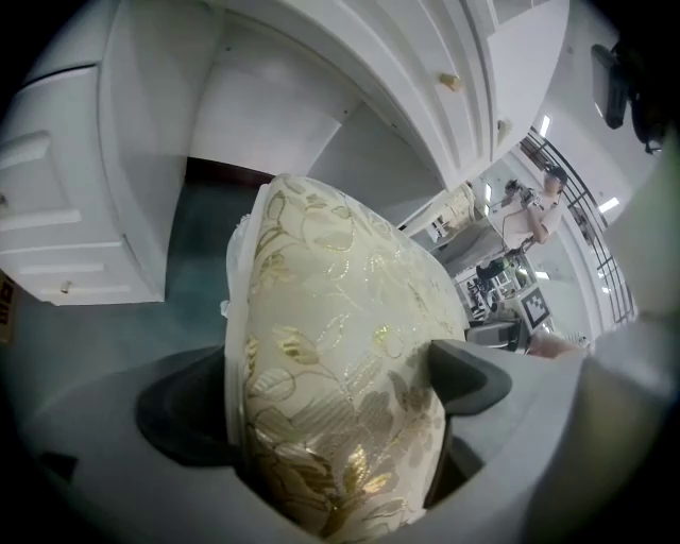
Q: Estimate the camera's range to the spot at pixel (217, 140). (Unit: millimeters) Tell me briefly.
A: The spot at pixel (217, 140) appears at a camera distance of 432 millimeters.
